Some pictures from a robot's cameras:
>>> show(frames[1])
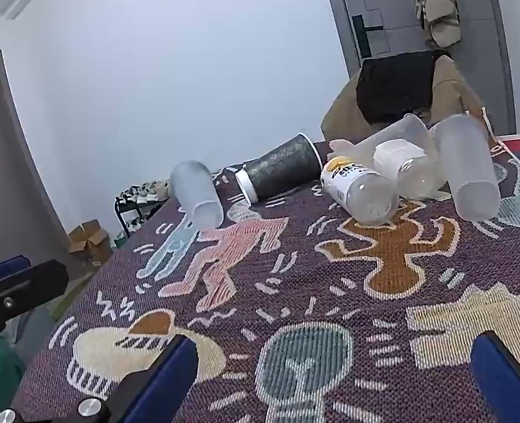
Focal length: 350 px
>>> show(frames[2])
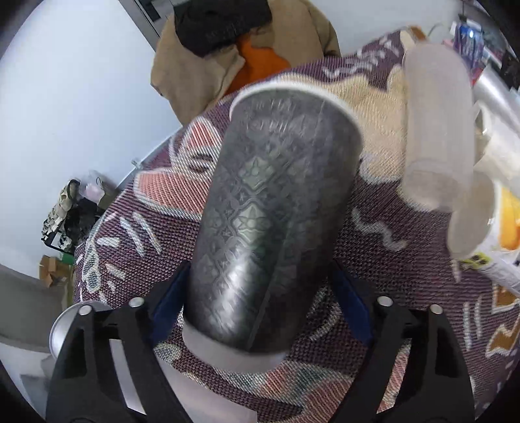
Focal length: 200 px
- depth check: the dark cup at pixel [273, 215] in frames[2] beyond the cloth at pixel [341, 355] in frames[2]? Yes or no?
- no
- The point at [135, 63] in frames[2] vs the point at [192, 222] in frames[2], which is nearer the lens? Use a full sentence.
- Of the point at [135, 63] in frames[2] and the point at [192, 222] in frames[2], the one in front from the camera's view is the point at [192, 222] in frames[2].
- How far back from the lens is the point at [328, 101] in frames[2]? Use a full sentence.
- In camera coordinates, the point at [328, 101] in frames[2] has a depth of 0.08 m.
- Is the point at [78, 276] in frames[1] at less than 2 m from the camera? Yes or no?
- no
